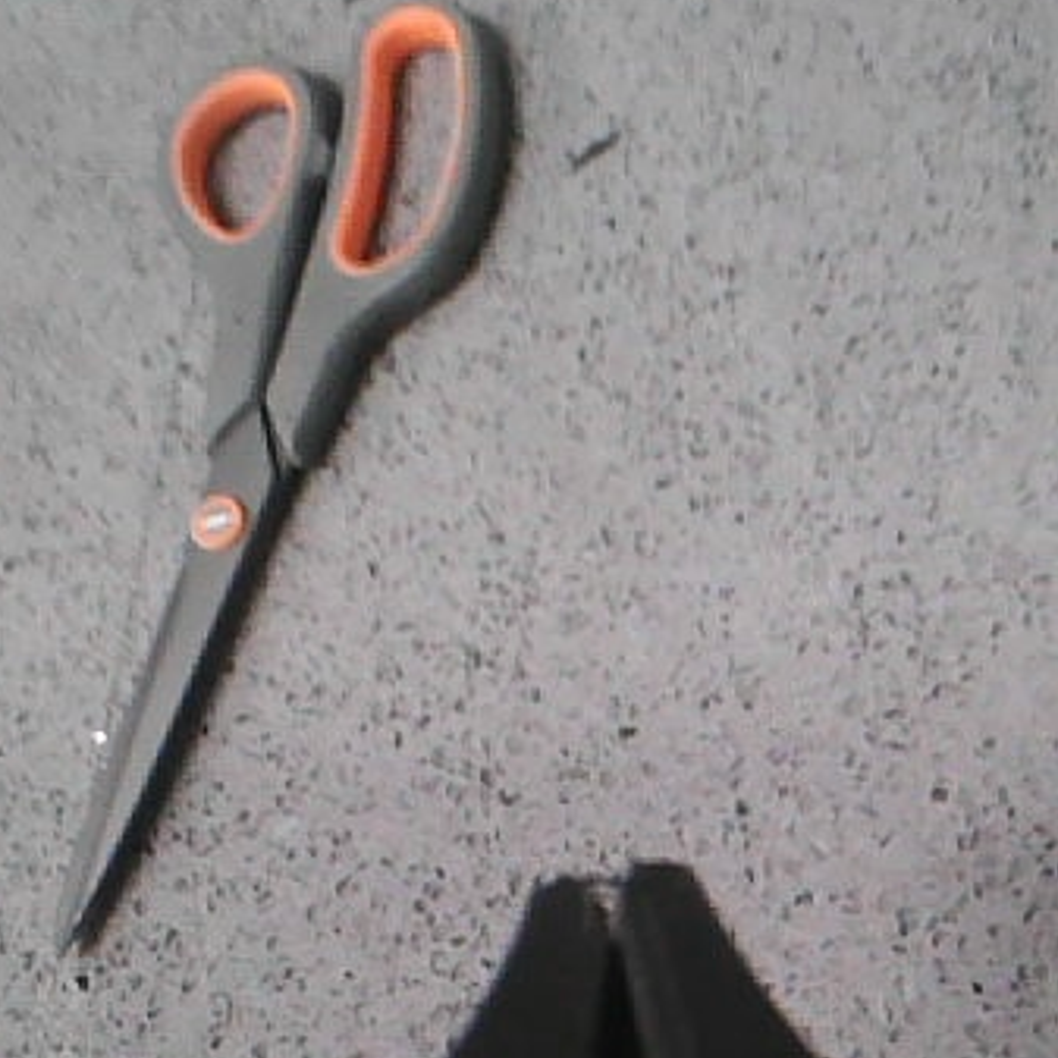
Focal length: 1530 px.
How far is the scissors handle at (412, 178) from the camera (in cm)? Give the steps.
Real span ≈ 8.1 cm
Edges: (359, 380), (458, 10)
Apparent span = sqrt((458 - 359)^2 + (380 - 10)^2) = 383 px
Depth = focal length * real span / apparent span = 1530 * 8.1 / 383 = 32.4 cm
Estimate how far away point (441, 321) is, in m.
0.30
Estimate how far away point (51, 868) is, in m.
0.28
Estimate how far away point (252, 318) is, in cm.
30.2
